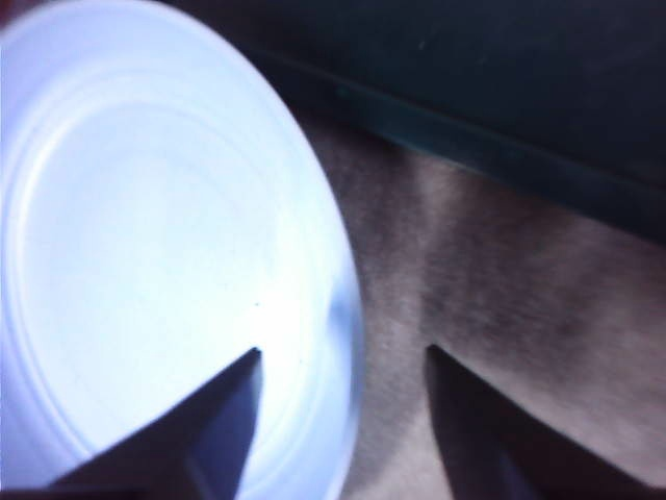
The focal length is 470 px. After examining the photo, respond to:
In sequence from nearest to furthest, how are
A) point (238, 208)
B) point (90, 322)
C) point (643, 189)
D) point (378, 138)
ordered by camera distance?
point (643, 189) → point (378, 138) → point (238, 208) → point (90, 322)

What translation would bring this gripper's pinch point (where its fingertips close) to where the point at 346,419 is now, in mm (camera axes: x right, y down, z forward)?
(0, 21, 17)

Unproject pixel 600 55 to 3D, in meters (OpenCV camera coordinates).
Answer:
(0.058, -0.043, 0.106)

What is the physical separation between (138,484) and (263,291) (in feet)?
0.29

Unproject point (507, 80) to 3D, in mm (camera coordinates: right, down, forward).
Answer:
(40, -41, 115)

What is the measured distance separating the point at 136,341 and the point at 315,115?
10.9 centimetres

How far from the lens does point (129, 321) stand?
0.18m

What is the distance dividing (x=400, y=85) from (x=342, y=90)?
1.7cm

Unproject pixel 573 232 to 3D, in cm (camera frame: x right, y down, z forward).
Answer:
(5.6, -0.4, 11.4)

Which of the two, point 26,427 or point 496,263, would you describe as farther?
point 26,427

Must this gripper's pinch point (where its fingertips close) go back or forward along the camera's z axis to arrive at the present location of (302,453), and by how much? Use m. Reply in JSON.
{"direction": "forward", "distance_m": 0.024}

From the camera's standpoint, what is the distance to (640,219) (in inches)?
4.08

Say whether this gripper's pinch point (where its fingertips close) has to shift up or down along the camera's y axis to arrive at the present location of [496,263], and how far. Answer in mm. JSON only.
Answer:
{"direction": "up", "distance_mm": 26}

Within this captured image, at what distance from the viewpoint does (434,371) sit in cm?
10.6

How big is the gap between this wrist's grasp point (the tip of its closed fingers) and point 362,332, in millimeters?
17

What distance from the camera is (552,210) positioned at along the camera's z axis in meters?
0.12

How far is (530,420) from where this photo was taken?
83 millimetres

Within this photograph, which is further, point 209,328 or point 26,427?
point 26,427

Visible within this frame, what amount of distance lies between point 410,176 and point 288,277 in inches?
1.95

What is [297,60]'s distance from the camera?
13.9 cm

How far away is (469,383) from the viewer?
97 millimetres

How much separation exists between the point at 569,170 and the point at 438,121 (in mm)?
34

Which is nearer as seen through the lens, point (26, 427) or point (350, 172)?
point (350, 172)

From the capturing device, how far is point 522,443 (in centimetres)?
7.6

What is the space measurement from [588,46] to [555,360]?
75mm

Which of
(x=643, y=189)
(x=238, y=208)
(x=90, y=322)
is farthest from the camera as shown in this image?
(x=90, y=322)

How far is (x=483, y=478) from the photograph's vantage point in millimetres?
83
